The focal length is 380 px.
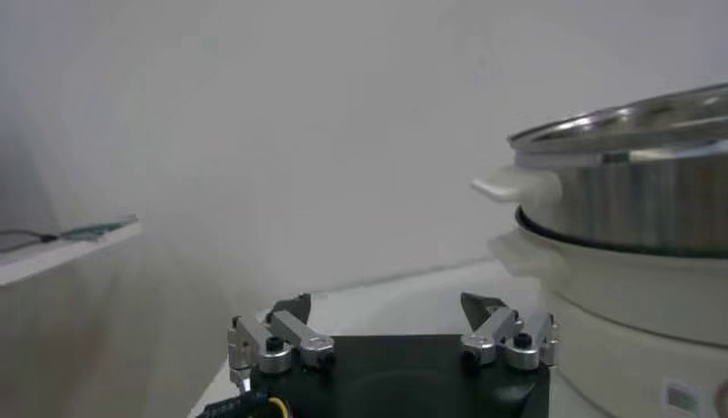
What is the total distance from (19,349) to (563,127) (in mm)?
1075

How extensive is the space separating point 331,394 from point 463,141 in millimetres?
555

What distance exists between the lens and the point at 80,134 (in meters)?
0.673

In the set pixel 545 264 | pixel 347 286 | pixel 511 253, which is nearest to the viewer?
pixel 545 264

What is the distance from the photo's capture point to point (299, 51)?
2.014 feet

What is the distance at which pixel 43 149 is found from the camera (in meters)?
0.684

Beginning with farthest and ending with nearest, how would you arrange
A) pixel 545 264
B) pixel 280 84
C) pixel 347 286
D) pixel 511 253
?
pixel 347 286
pixel 280 84
pixel 511 253
pixel 545 264

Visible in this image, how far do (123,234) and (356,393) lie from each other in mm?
533

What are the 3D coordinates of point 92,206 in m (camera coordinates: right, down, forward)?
(-0.511, -0.017, 0.700)

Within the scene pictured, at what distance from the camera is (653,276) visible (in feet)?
0.738

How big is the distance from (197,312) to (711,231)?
30.04 inches

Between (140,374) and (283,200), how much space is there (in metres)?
0.492

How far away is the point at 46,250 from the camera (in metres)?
0.463

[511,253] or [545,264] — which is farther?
[511,253]

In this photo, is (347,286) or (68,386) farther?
(68,386)

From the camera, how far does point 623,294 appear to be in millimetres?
241

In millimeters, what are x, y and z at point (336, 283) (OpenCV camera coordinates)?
(-52, 127, 698)

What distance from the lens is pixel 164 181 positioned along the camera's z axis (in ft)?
2.229

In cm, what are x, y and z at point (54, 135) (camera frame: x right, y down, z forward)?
(-56.5, -14.5, 67.7)

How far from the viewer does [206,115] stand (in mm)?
649

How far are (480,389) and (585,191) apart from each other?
0.560ft

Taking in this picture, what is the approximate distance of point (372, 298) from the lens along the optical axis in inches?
24.65
